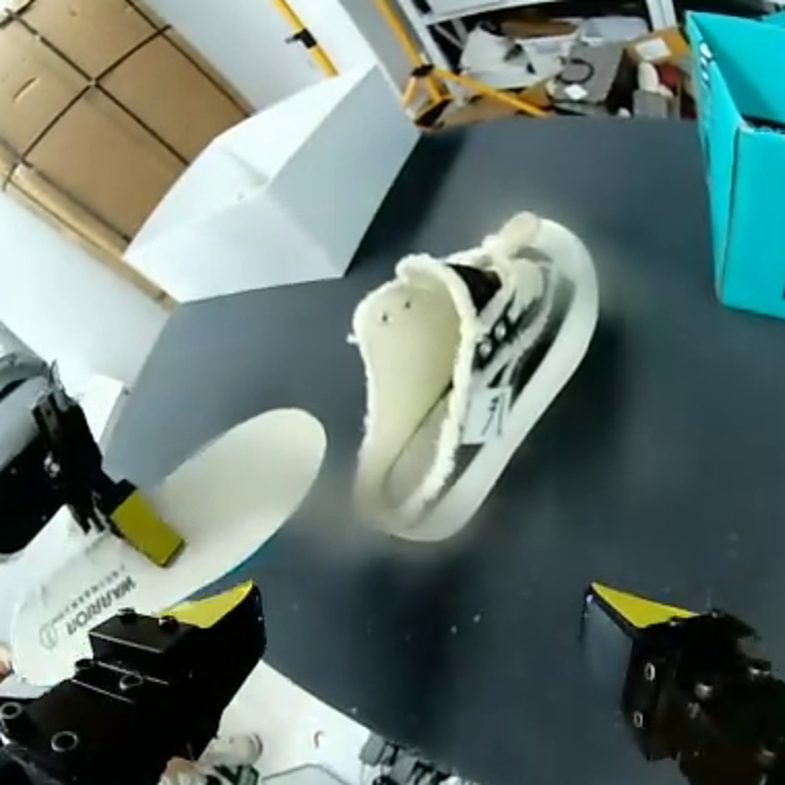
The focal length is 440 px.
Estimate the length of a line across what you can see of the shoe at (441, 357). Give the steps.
True size ≈ 13.6 cm
Opposite edges: (363, 302), (533, 422)
Size in the image = √((533 − 363)² + (422 − 302)²) = 208 px
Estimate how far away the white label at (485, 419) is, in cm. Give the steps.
True size ≈ 3.2 cm
Opposite edges: (481, 442), (492, 390)
Size in the image = √((492 − 481)² + (442 − 390)²) = 53 px
Distance from the camera = focal length × true size ÷ size in the image = 440 × 3.2 ÷ 53 = 26.6 cm
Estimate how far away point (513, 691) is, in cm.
23.4
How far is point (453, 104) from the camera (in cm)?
185.0
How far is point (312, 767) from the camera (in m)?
0.854
